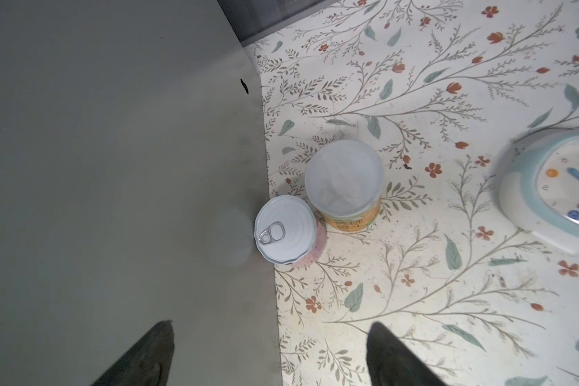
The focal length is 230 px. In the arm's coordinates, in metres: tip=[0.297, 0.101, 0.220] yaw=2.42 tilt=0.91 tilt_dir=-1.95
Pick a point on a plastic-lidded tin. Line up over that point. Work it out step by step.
Plastic-lidded tin: pixel (345, 180)
Spot straight below the gripper: (338, 311)
Gap right in the image ≈ 0.031 m
Gap up in the image ≈ 0.114 m
Image right, in the arm's axes = (cos(yaw), sin(yaw)) = (cos(2.42), sin(2.42)) = (-0.751, 0.661)
Image up, in the arm's axes = (-sin(yaw), cos(yaw)) = (-0.661, -0.751)
Move = gap right × image right + gap up × image up = 0.031 × (-0.751, 0.661) + 0.114 × (-0.661, -0.751) = (-0.099, -0.065) m
Target = tip + move = (0.297, 0.101) + (-0.099, -0.065) = (0.198, 0.036) m
Distance to move = √((-0.099)² + (-0.065)²) = 0.118 m
Lined up before the move (within 0.02 m)? 0.118 ≥ 0.02, so no
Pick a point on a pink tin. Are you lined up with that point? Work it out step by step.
Pink tin: pixel (285, 230)
Spot straight below the gripper: (338, 311)
Gap right in the image ≈ -0.040 m
Gap up in the image ≈ 0.081 m
Image right, in the arm's axes = (cos(yaw), sin(yaw)) = (cos(2.42), sin(2.42)) = (-0.751, 0.661)
Image up, in the arm's axes = (-sin(yaw), cos(yaw)) = (-0.661, -0.751)
Move = gap right × image right + gap up × image up = -0.040 × (-0.751, 0.661) + 0.081 × (-0.661, -0.751) = (-0.024, -0.087) m
Target = tip + move = (0.297, 0.101) + (-0.024, -0.087) = (0.273, 0.014) m
Distance to move = √((-0.024)² + (-0.087)²) = 0.090 m
Lined up (within 0.02 m)? 0.090 ≥ 0.02, so no
